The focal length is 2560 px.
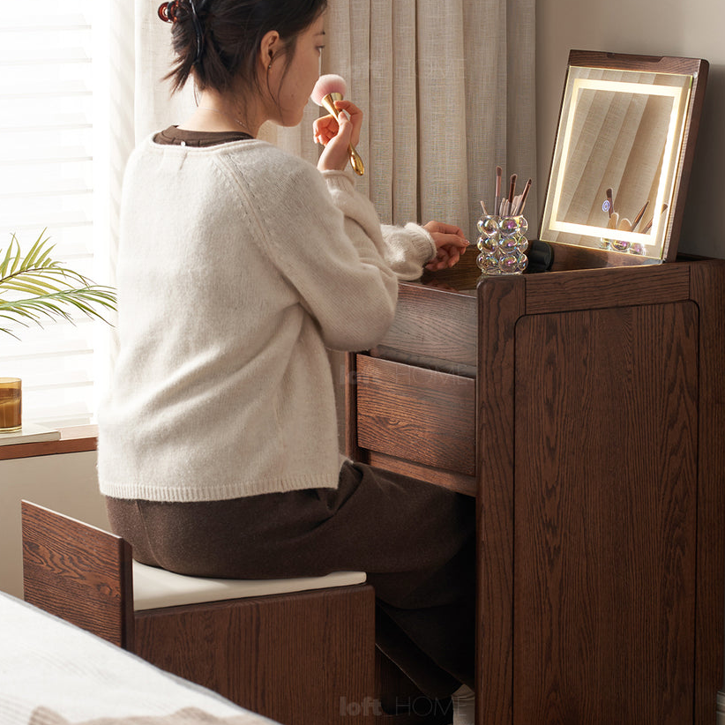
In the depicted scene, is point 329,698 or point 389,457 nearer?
point 329,698

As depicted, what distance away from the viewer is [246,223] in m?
3.60

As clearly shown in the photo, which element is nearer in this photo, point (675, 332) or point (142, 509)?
point (142, 509)

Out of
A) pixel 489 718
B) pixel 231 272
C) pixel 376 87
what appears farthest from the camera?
pixel 376 87

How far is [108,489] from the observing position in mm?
3863

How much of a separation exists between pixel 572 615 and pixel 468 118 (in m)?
1.34

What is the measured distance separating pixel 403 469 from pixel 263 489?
992 mm

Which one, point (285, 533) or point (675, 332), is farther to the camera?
point (675, 332)

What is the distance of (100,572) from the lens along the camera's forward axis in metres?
3.51

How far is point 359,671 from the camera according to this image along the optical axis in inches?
152

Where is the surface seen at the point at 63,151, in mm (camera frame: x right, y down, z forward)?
(-568, -401, 4876)

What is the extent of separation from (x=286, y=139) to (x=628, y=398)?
95 centimetres

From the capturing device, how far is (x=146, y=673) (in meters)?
2.39

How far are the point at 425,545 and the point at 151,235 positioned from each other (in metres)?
0.72

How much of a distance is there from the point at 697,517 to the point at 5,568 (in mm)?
1249

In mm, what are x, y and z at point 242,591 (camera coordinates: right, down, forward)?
(-174, 331, 3703)

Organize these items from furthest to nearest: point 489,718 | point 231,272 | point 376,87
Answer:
point 376,87, point 489,718, point 231,272

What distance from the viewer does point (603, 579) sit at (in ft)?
14.5

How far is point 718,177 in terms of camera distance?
461cm

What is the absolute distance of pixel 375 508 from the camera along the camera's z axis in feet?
13.0

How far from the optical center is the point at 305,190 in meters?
3.63

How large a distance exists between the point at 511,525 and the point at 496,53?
1.43 m

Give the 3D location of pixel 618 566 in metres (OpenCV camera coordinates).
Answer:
(0.45, 0.35, 4.44)
